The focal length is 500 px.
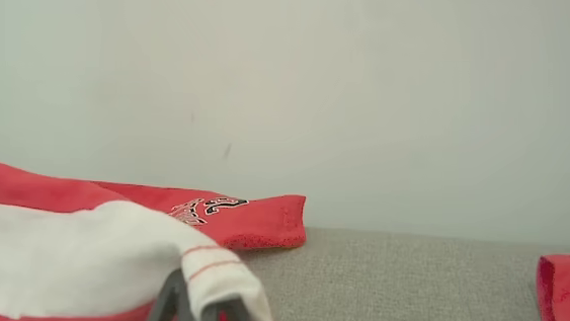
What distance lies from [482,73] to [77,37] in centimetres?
37.2

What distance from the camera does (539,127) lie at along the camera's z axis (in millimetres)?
448

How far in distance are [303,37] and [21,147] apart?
347 mm

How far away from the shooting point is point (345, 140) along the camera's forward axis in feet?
1.589

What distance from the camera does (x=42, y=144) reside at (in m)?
0.554

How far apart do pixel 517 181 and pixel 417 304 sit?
24.1 cm

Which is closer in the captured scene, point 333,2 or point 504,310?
point 504,310

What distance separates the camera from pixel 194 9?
1.552ft

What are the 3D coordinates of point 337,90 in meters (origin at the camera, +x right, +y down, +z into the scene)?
(0.044, -0.060, 0.472)

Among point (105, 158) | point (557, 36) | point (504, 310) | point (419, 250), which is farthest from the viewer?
point (105, 158)

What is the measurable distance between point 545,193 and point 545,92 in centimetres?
8.8

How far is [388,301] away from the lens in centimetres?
27.4

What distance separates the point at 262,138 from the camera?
499 mm

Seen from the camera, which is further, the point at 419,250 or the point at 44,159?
the point at 44,159

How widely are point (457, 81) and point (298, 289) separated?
0.250 meters

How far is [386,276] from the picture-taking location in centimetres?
29.9

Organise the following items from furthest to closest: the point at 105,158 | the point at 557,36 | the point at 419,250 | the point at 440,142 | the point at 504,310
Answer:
the point at 105,158 → the point at 440,142 → the point at 557,36 → the point at 419,250 → the point at 504,310

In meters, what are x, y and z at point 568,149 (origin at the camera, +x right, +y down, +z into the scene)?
(0.232, -0.006, 0.450)

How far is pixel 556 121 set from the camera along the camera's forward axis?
0.445 metres

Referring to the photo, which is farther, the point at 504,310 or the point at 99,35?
the point at 99,35

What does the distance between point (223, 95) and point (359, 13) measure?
0.455 ft

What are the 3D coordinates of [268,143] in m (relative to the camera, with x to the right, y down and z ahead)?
(-0.017, -0.016, 0.500)

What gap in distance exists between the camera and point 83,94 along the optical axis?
1.717 ft
